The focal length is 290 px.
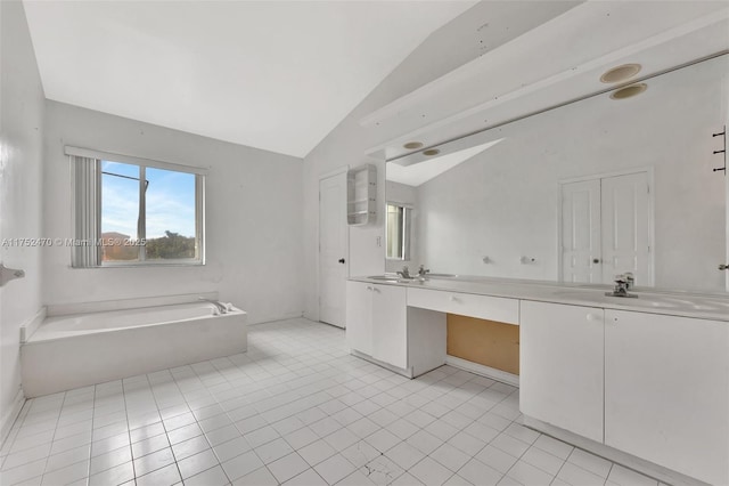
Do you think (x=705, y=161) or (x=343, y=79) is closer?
(x=705, y=161)

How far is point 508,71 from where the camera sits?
77.4 inches

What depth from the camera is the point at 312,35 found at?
2.69 meters

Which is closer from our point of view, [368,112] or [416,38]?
[416,38]

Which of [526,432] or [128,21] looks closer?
[526,432]

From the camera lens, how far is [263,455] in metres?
1.49

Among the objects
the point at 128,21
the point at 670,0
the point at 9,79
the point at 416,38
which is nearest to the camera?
the point at 670,0

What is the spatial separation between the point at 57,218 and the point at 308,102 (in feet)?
9.37

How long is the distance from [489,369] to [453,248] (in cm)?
104

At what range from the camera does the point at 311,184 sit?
14.6ft

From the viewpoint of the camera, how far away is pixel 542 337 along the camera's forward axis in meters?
1.60

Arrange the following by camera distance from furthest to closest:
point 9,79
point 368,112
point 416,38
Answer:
point 368,112 → point 416,38 → point 9,79

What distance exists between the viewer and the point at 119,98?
2.95 meters

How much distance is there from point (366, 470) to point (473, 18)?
10.8 feet

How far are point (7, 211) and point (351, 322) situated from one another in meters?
2.51

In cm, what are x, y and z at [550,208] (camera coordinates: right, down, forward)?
(126, -23, 193)

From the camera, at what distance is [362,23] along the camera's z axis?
8.61 feet

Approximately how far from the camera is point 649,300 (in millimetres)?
1449

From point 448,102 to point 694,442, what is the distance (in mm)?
2410

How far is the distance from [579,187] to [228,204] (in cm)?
387

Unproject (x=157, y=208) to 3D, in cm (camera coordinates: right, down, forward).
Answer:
(-250, -42, 347)

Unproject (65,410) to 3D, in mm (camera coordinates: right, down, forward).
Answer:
(-2011, 1123, 1926)

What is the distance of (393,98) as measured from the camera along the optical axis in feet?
10.3
